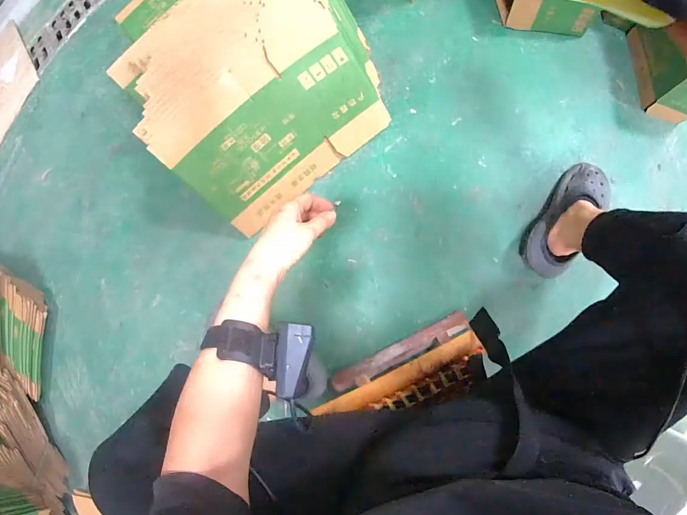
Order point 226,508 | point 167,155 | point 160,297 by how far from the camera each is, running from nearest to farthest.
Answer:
point 226,508
point 167,155
point 160,297

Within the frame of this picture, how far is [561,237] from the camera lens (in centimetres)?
53.7

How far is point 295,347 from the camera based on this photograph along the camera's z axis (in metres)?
0.323

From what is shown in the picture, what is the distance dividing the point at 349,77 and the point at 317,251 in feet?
1.043

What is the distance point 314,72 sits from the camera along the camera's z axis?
56.0 centimetres

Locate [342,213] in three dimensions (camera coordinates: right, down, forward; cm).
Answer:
(-0.1, -8.0, 68.5)

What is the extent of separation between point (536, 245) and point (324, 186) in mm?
397

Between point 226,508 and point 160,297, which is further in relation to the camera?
point 160,297

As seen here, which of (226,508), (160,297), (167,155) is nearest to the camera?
(226,508)

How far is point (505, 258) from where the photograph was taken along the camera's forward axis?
2.125ft

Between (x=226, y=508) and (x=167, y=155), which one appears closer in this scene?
(x=226, y=508)

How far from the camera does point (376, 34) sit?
70.7 cm

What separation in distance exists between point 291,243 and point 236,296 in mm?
79

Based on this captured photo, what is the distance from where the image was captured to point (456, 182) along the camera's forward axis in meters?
0.665

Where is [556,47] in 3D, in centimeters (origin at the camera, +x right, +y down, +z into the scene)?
(48.6, -50.4, 67.2)

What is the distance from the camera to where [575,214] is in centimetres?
51.8

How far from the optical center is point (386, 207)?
678 mm

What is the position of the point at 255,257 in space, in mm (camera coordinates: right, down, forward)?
(-82, -1, 344)

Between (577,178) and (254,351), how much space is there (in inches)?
24.44

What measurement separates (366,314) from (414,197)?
0.760 feet

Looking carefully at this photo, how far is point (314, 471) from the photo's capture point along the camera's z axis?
13.32 inches

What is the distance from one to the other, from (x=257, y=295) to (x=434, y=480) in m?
0.226
